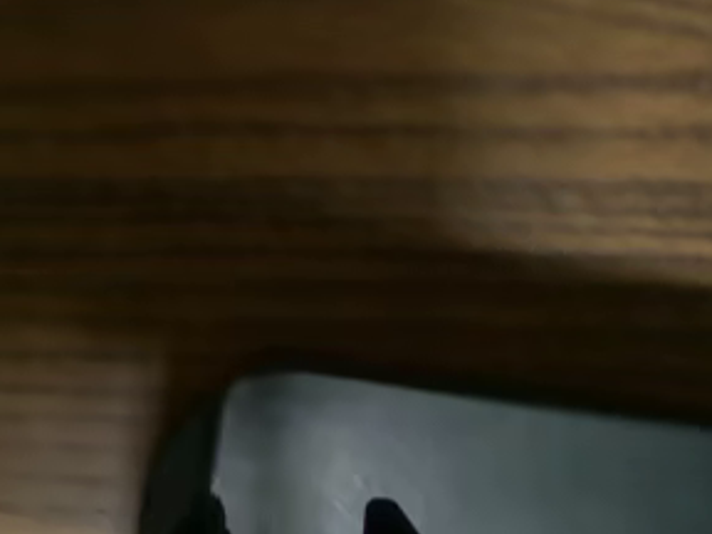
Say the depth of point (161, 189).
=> 16.2 centimetres.
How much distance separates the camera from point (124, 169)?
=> 16.1 centimetres.
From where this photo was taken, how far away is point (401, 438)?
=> 17.2 centimetres.
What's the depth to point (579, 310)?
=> 17.6 centimetres.
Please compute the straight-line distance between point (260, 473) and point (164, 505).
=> 2.2 centimetres.
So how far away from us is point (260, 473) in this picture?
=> 16.9 centimetres.
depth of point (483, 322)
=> 17.4 centimetres.
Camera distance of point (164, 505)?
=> 16.9 centimetres.
